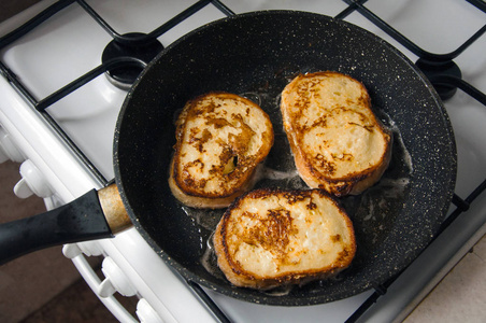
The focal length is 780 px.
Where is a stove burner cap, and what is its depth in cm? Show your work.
Pixel: (129, 51)
Edge pixels: (109, 79), (148, 39)
Apparent size = √((148 − 109)² + (79 − 39)²) = 56 px
Actual size ≈ 5.2 cm
Distance = focal length × actual size / apparent size = 780 × 5.2 / 56 = 72.4 cm
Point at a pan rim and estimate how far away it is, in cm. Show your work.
Pixel: (265, 297)
Edge pixels: (126, 207), (448, 123)
Apparent size = √((448 − 126)² + (207 − 123)²) = 333 px
Actual size ≈ 25.2 cm
Distance = focal length × actual size / apparent size = 780 × 25.2 / 333 = 59.0 cm
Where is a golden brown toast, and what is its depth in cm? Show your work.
Pixel: (283, 238)
Edge pixels: (214, 246), (353, 232)
Apparent size = √((353 − 214)² + (246 − 232)²) = 140 px
Actual size ≈ 11.5 cm
Distance = focal length × actual size / apparent size = 780 × 11.5 / 140 = 64.1 cm
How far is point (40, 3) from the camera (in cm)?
76.8
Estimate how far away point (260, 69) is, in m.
0.753
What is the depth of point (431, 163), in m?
0.683
